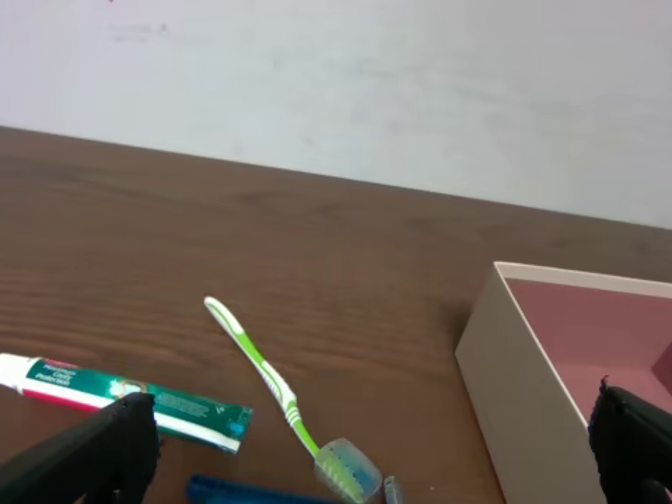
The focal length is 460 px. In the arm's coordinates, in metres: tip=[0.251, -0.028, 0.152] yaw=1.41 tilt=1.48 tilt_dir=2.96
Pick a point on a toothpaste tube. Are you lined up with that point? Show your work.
Toothpaste tube: at (192, 417)
Spot straight below the gripper: below the picture
Error right in the picture ≈ -0.063 m
Error up in the picture ≈ 0.107 m
Picture right, in the arm's axes = (cos(yaw), sin(yaw)) = (cos(1.41), sin(1.41)) = (0.160, 0.987)
Picture up, in the arm's axes = (-sin(yaw), cos(yaw)) = (-0.987, 0.160)
Move = error right · picture right + error up · picture up = -0.063 · (0.160, 0.987) + 0.107 · (-0.987, 0.160) = (-0.116, -0.045) m
New position = tip + move = (0.251, -0.028) + (-0.116, -0.045) = (0.135, -0.073) m
Length of the move = √((-0.116)² + (-0.045)²) = 0.124 m
Lined up (within 0.02 m)? 0.124 ≥ 0.02, so no
